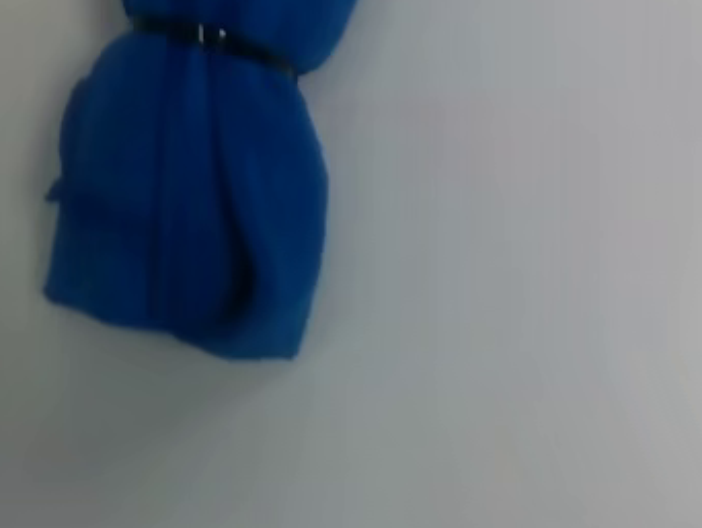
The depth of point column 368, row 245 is 13 inches.
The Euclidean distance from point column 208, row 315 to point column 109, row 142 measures 2 inches.
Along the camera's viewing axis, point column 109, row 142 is 12 inches out.
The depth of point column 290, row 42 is 12 inches.
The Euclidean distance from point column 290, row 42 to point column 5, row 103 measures 4 inches.
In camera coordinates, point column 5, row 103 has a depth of 14 inches.
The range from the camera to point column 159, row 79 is 12 inches.
